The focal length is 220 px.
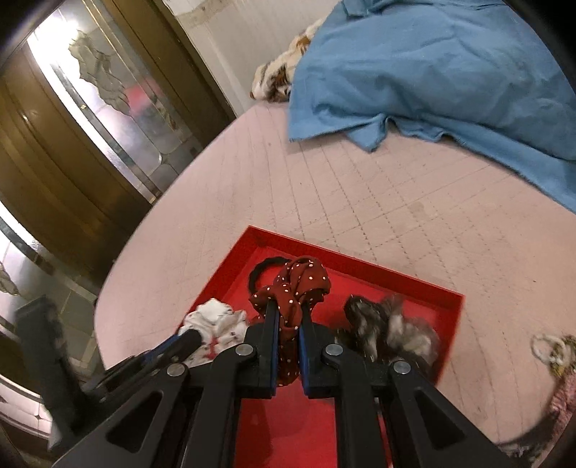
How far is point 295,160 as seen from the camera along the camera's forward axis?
1.197 feet

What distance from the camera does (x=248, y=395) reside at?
62 millimetres

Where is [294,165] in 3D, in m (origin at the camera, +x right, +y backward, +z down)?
(0.018, -0.356, -0.139)

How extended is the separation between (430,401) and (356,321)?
0.10m

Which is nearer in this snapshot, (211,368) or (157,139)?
(211,368)

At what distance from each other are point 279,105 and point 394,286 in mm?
555

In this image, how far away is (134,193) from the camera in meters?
0.71

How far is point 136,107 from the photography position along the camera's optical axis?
1.930 feet

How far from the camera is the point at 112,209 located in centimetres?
65.1

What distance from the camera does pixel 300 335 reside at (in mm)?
87

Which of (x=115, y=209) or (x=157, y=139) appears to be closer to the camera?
(x=115, y=209)

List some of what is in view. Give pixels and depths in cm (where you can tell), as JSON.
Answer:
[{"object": "red tray", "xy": [363, 263], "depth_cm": 18.2}, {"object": "grey furry scrunchie", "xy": [392, 327], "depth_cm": 13.7}, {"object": "glass-panelled door", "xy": [90, 119]}, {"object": "dark red dotted scrunchie", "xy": [299, 281], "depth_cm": 12.2}, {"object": "blue cloth", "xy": [432, 65]}, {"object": "black hair tie", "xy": [259, 270]}]

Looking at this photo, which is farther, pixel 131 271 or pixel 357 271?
pixel 131 271

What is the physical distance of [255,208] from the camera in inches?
12.96

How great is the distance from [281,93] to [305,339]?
1.961 ft

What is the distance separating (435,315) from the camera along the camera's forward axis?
15.8 cm

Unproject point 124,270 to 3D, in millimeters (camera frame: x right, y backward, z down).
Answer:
(-360, -399, 52)

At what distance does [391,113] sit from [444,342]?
1.220 ft
